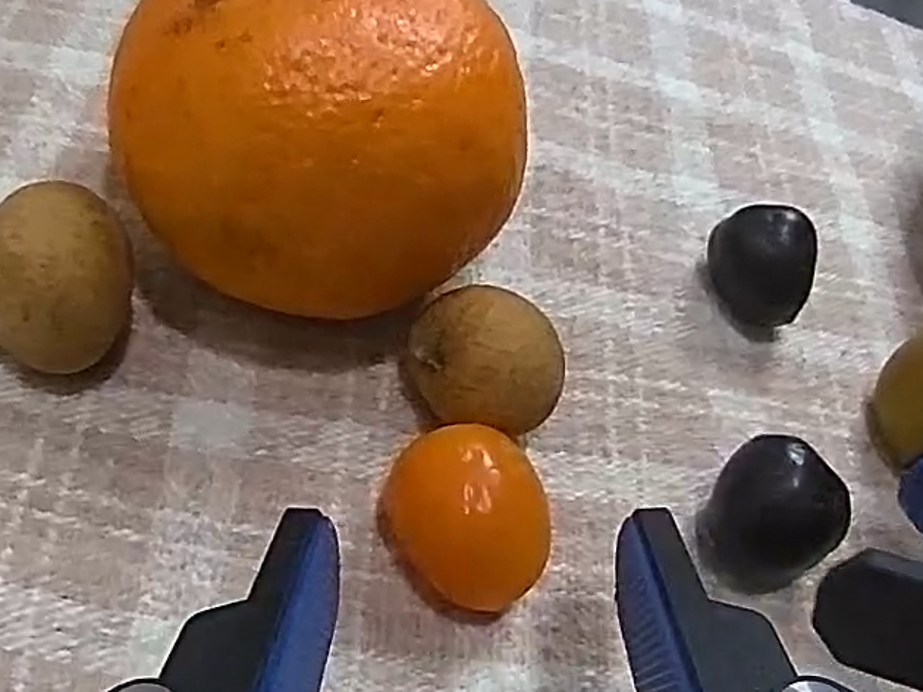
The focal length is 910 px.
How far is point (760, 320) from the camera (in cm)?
18.4
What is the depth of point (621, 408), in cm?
16.8
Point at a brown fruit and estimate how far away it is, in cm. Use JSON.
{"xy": [52, 270], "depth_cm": 12.4}
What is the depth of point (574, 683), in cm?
13.3
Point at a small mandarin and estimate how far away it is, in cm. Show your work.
Location: (467, 521)
Edges: (412, 440), (526, 592)
Apparent size = √((526 − 412)² + (592 − 440)²) = 190 px
Physical size ≈ 2.9 cm
Distance from the camera = focal length × physical size ÷ apparent size = 910 × 2.9 ÷ 190 = 13.9 cm
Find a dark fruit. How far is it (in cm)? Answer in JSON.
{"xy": [776, 515], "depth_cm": 14.4}
